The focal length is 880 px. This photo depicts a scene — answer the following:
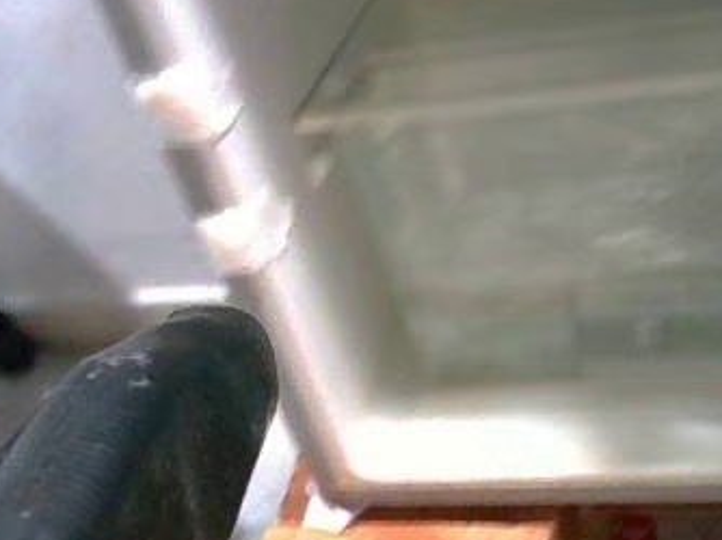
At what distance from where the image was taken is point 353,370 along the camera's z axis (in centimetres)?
61.3

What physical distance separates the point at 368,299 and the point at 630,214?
190mm

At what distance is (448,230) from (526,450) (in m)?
0.16

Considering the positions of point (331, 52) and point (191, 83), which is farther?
point (331, 52)

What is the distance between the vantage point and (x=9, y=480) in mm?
65

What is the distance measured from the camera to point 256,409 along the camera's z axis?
0.10 meters

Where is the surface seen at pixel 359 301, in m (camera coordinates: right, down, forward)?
(0.000, 0.022, 0.612)

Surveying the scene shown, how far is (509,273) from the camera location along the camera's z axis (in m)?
0.59

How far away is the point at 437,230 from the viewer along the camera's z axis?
0.58 m

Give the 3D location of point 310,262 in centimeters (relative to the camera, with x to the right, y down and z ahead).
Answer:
(-3.1, -0.4, 56.1)

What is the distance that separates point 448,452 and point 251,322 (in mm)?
524

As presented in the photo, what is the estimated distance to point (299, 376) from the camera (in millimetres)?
563

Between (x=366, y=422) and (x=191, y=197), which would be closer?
(x=191, y=197)

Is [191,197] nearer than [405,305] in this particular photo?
Yes

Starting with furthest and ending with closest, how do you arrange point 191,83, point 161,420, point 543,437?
1. point 543,437
2. point 191,83
3. point 161,420

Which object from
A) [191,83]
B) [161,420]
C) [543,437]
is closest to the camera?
[161,420]

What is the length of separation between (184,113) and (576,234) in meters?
0.25

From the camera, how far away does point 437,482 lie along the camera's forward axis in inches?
23.52

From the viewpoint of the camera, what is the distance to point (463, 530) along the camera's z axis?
23.82 inches

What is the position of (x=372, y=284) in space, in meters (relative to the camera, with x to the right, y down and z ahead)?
(0.009, 0.010, 0.617)

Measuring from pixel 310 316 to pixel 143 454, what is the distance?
49.3cm

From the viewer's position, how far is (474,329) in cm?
63.2

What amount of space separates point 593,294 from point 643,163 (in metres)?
0.11
